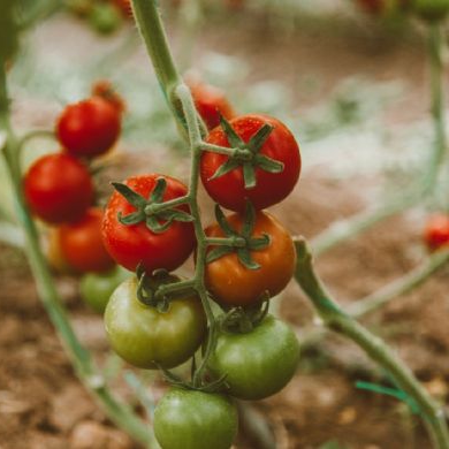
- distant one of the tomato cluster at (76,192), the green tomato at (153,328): The tomato cluster.
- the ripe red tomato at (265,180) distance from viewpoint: 480 mm.
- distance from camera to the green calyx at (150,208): 483 mm.
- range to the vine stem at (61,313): 684 mm.
